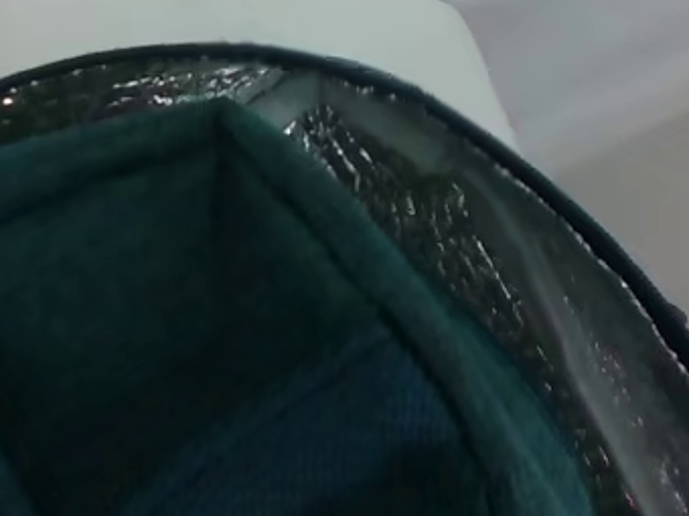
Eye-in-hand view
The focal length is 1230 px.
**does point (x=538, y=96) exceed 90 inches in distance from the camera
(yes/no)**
No

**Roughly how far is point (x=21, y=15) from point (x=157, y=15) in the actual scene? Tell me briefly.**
Just about 3.8 inches.

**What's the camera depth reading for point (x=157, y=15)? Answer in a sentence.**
Point (x=157, y=15) sits about 21.3 inches away.

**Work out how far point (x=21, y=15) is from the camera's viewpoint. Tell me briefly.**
Somewhere near 17.9 inches.

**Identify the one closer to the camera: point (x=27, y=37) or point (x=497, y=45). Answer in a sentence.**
Pretty sure it's point (x=27, y=37).

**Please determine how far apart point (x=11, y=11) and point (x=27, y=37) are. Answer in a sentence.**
I'd say 0.4 inches.

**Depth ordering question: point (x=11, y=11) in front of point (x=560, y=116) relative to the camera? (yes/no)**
Yes

